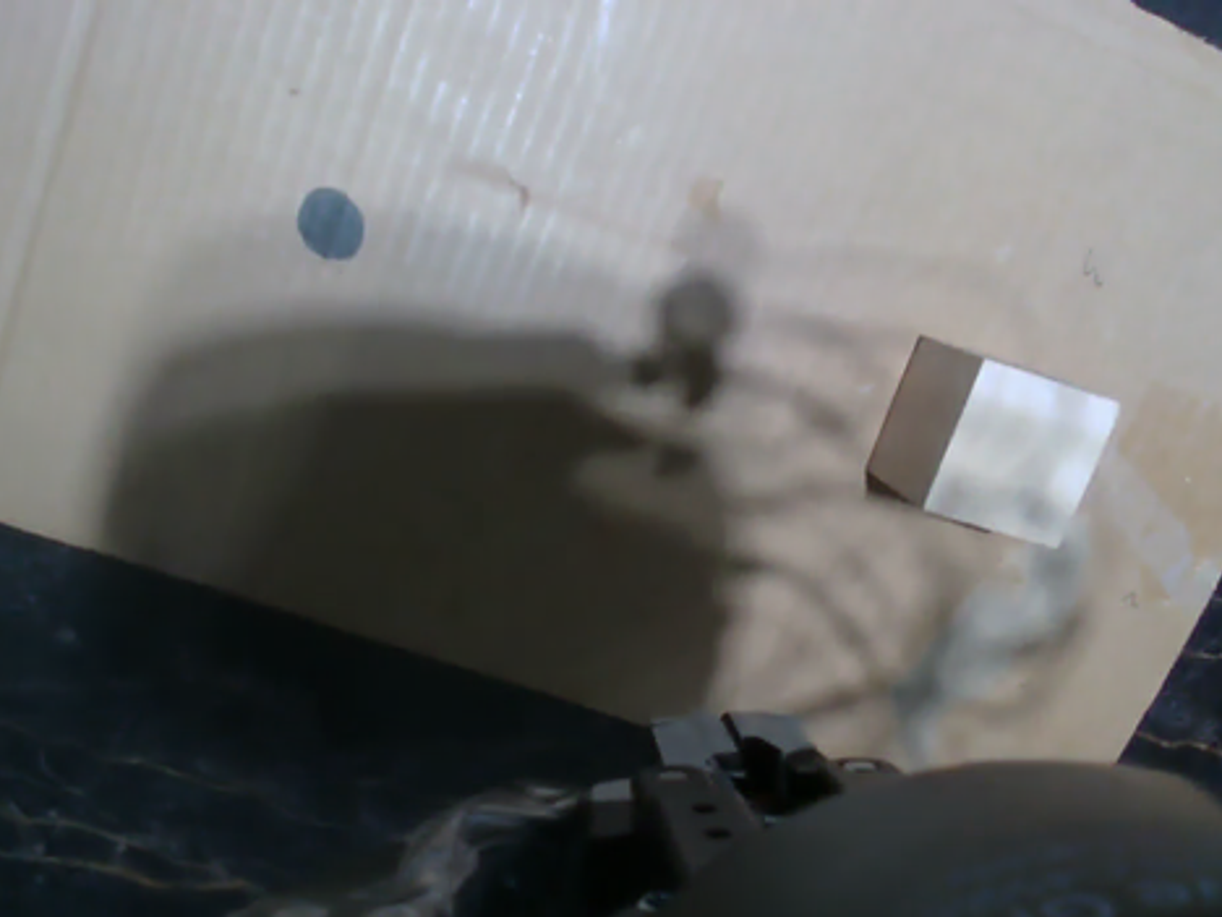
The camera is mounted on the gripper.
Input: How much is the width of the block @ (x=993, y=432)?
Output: 0.066 metres
